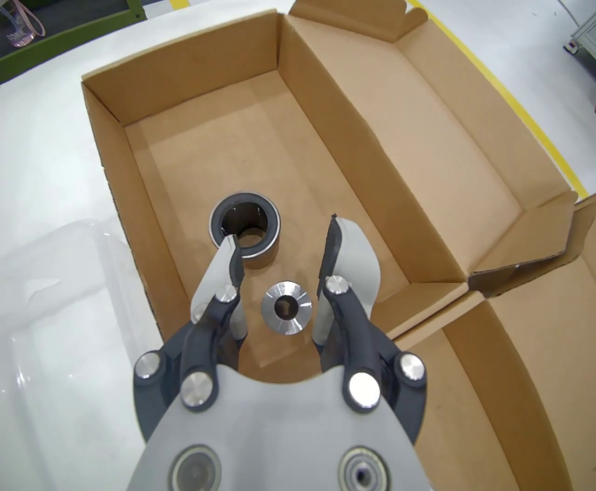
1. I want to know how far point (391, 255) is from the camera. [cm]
22.2 centimeters
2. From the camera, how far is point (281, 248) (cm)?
22.1 centimeters
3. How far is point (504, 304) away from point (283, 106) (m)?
0.289 meters
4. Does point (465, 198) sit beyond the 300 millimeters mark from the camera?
nope
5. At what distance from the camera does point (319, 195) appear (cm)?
23.6 centimeters
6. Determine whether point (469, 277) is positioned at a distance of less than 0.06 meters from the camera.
nope
